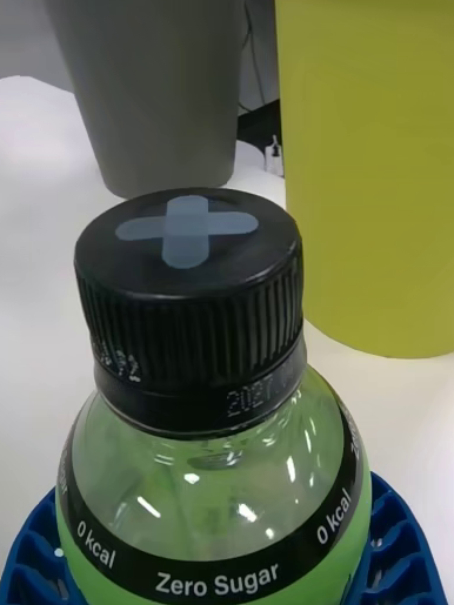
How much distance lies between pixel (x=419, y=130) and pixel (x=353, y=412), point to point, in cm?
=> 16.8
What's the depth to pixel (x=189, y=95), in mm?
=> 431
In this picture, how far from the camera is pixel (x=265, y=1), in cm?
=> 231.1
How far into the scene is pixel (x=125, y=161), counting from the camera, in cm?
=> 47.8
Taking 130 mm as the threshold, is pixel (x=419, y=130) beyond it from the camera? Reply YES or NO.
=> YES
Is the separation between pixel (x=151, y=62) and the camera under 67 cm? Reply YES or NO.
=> YES
